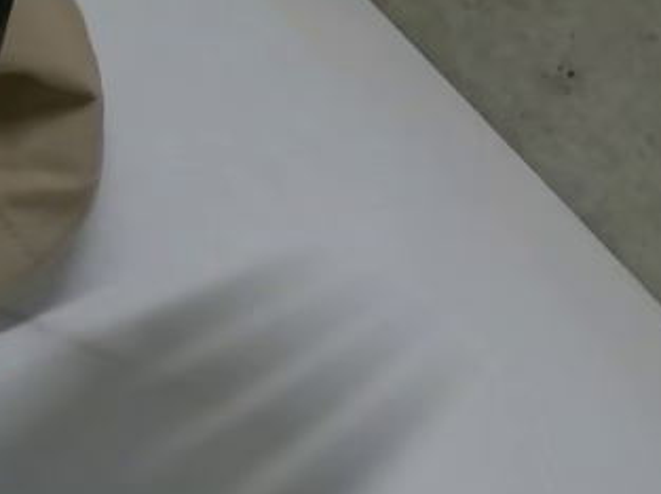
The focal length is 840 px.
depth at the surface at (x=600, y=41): 25.2 inches.
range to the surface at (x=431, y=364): 14.5 inches.
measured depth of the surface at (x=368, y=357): 13.5 inches.
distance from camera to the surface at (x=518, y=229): 22.1 inches.
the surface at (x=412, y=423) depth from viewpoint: 13.0 inches.
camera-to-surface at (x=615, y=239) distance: 26.2 inches.
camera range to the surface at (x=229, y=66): 17.5 inches.
